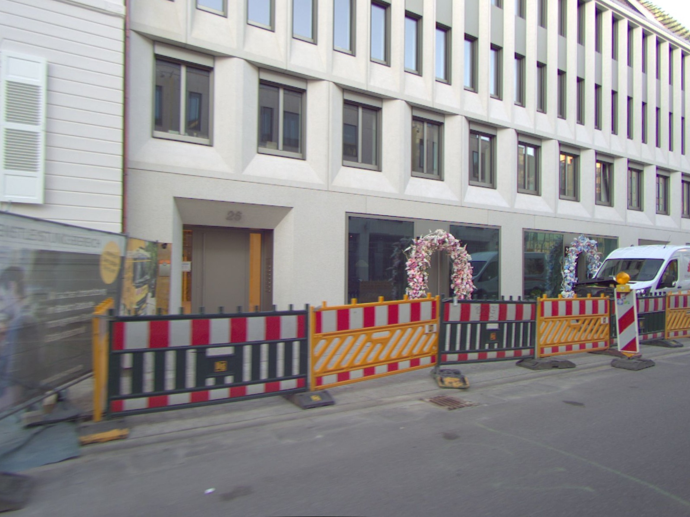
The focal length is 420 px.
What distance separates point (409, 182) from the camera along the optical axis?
1367cm

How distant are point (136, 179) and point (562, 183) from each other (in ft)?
54.7

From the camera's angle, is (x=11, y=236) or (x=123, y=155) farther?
(x=123, y=155)

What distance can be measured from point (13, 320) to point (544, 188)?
17.8m

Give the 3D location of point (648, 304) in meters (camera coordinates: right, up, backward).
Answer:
(6.33, -0.93, -9.26)

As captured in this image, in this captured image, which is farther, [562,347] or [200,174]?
[200,174]

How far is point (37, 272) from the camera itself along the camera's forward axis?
408 centimetres

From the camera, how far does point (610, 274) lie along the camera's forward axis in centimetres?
1418

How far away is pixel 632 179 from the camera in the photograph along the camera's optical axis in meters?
21.7

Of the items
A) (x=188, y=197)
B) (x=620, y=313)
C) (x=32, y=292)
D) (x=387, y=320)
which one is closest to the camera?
(x=32, y=292)

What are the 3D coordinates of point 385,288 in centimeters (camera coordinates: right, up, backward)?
(53, -37, -559)

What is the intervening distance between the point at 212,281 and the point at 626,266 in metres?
13.6

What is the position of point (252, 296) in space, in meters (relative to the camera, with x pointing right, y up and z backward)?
(-1.01, -0.39, -4.55)

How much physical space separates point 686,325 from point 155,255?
1227 cm

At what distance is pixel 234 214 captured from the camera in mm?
10806

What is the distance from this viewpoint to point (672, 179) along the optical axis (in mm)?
22971

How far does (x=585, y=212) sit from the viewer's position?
18.8 meters

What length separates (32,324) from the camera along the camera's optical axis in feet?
13.3

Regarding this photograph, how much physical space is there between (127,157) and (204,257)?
323cm

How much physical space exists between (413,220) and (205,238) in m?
6.40

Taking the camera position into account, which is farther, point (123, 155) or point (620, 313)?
point (123, 155)

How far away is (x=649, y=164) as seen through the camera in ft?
70.8

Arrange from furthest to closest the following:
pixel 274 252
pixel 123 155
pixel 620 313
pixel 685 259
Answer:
pixel 685 259
pixel 274 252
pixel 123 155
pixel 620 313
